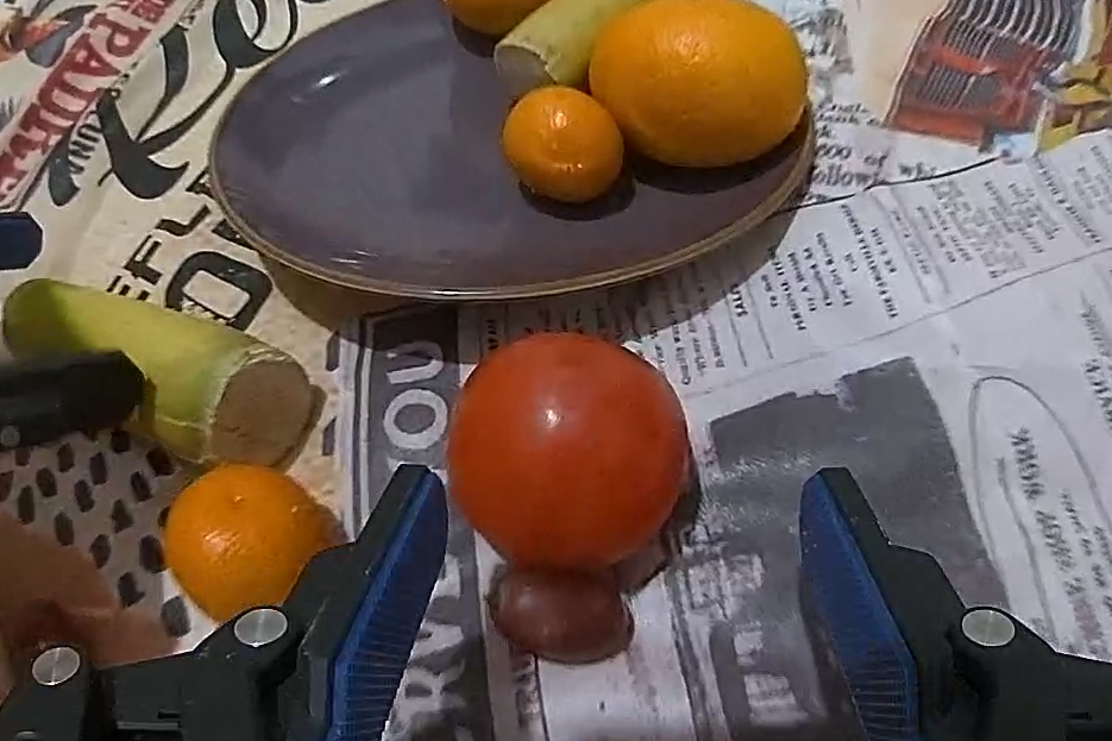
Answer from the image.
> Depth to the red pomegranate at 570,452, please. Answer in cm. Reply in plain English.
Seen from the camera, the red pomegranate at 570,452 lies at a depth of 12.9cm.
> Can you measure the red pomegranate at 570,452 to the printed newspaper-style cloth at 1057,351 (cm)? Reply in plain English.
The printed newspaper-style cloth at 1057,351 lies at a distance from the red pomegranate at 570,452 of about 13.2cm.
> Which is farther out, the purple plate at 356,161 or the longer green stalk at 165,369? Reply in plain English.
When the purple plate at 356,161 and the longer green stalk at 165,369 are compared by camera distance, the farther is the purple plate.
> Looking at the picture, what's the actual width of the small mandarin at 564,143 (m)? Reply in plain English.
A grasp on the small mandarin at 564,143 requires a jaw opening of about 0.030m.
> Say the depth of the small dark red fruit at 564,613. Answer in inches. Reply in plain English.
The z-distance from the camera to the small dark red fruit at 564,613 is 5.4in.
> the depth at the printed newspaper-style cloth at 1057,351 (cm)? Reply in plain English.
From the lens, the printed newspaper-style cloth at 1057,351 is about 17.0cm away.
